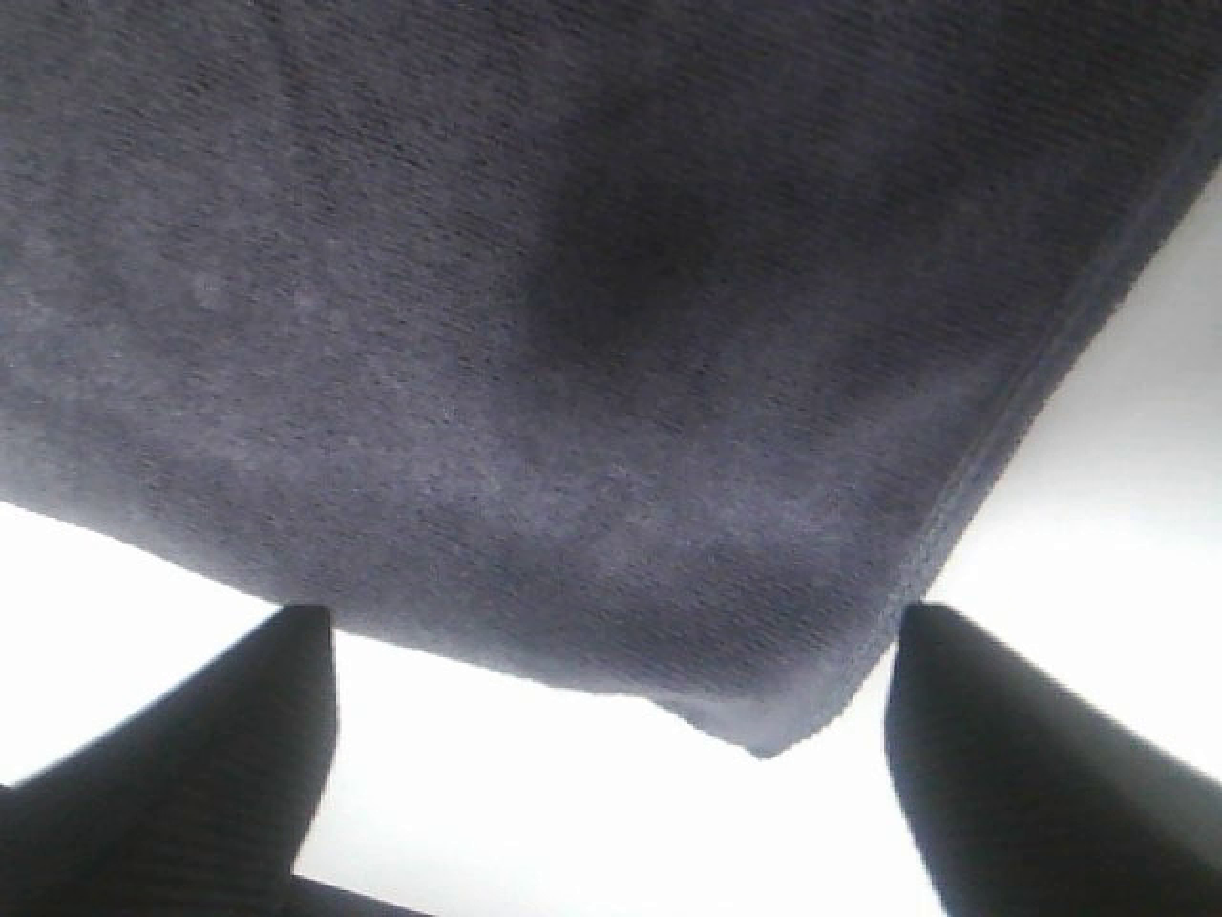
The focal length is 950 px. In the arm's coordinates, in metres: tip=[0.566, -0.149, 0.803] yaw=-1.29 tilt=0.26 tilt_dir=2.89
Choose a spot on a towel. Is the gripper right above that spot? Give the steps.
Towel: at (575, 344)
Where the gripper would land: (650, 429)
Gap right in the picture ~ -0.013 m
Gap up in the picture ~ 0.015 m
Picture right, in the arm's axes = (cos(yaw), sin(yaw)) = (cos(-1.29), sin(-1.29)) = (0.277, -0.961)
Picture up, in the arm's axes = (-sin(yaw), cos(yaw)) = (0.961, 0.277)
Move = gap right * picture right + gap up * picture up = -0.013 * (0.277, -0.961) + 0.015 * (0.961, 0.277) = (0.011, 0.017) m
Goal = tip + move = (0.566, -0.149) + (0.011, 0.017) = (0.577, -0.132) m
Length of the move = sqrt(0.011**2 + 0.017**2) = 0.02025 m
Lined up (within 0.02 m)? 0.02025 >= 0.02, so no
